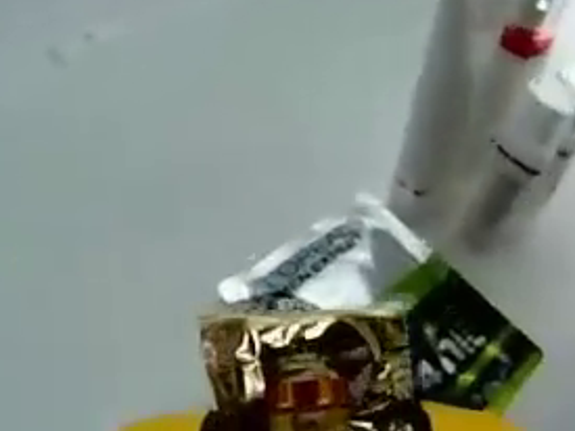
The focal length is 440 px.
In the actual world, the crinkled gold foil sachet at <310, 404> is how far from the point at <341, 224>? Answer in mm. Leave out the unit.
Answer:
167
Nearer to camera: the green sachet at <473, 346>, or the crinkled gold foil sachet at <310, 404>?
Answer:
crinkled gold foil sachet
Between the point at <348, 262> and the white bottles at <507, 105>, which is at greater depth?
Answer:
point at <348, 262>
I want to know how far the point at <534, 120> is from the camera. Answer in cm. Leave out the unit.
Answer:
18.3
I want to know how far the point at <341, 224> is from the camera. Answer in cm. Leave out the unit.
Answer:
27.6
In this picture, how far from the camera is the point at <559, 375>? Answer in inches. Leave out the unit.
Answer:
8.3
